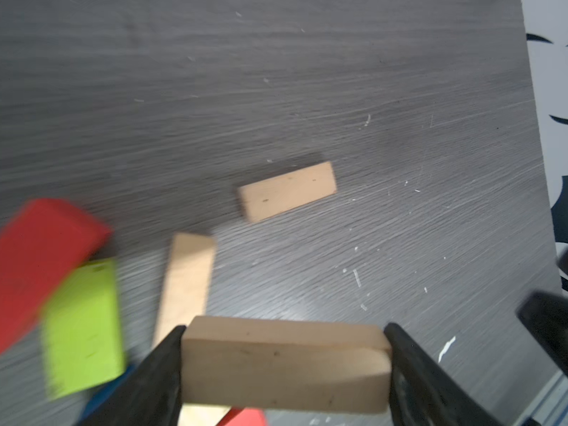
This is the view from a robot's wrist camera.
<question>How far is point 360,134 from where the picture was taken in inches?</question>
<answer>The range from the camera to point 360,134 is 9 inches.</answer>
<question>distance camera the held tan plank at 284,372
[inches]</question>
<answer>The distance between the lens and the held tan plank at 284,372 is 3 inches.</answer>
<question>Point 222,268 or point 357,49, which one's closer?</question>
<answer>Of point 357,49 and point 222,268, the shallower in depth is point 222,268.</answer>
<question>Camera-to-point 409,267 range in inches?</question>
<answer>Along the camera's viewing axis, point 409,267 is 10 inches out.</answer>
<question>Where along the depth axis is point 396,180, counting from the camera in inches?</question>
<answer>Relative to the camera, point 396,180 sits at a depth of 9 inches.</answer>
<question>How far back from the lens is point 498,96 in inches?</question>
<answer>From the lens, point 498,96 is about 12 inches away.</answer>
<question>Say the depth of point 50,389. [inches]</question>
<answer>From the viewpoint of this photo, point 50,389 is 5 inches away.</answer>
